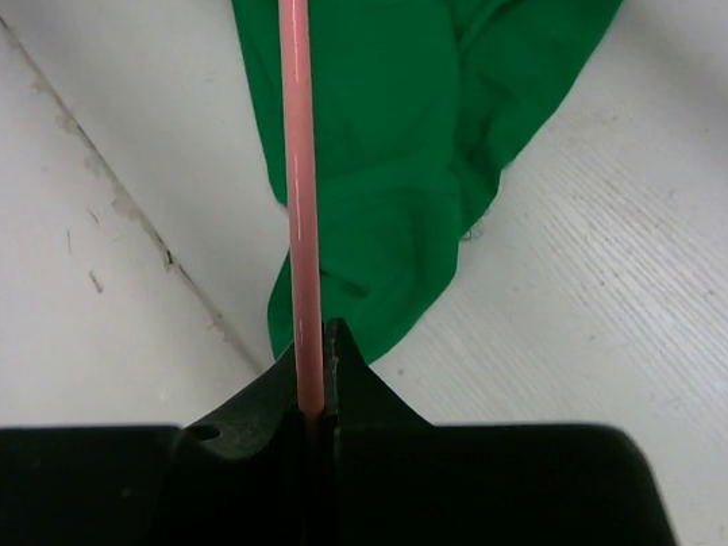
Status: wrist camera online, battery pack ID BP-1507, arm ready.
Of the two, the surface at (264, 175) and the spot at (384, 111), which one is farther back? Answer: surface at (264, 175)
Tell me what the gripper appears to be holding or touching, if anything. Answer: The gripper appears to be holding a thin, glossy pink rod between its dark jaws.
Depth-wise, the surface at (31, 26) or the surface at (336, 168): which comes first? Answer: surface at (336, 168)
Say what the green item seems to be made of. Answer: The green item seems to be made of soft fabric.
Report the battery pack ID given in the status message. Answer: BP-1507
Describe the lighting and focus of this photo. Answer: The light is soft and fairly even, and the picture is slightly blurry, with the gripper looking very dark.
How far is the spot at (384, 111) away from the surface at (231, 222) (mm)? Number only. Answer: 126
